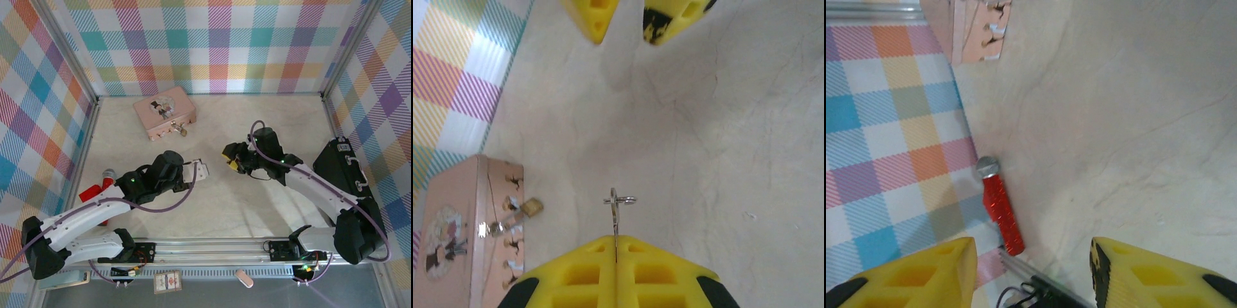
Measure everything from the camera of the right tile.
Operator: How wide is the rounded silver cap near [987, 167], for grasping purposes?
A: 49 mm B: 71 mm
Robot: A
